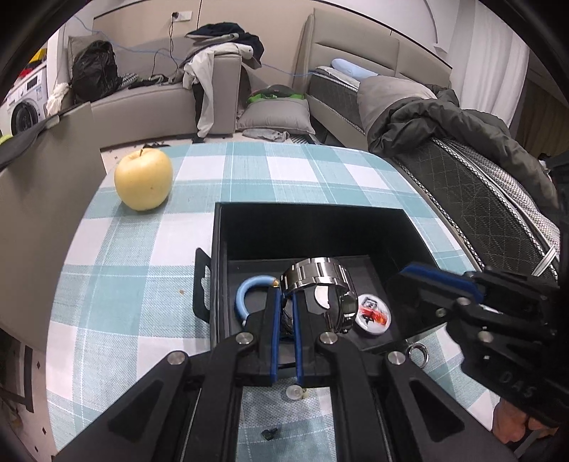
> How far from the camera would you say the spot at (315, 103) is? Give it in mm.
1290
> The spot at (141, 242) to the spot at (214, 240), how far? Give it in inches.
5
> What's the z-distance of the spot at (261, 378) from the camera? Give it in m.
0.07
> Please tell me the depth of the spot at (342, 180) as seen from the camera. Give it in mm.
349
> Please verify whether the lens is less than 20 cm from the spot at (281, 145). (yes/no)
No
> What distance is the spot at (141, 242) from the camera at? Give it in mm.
203
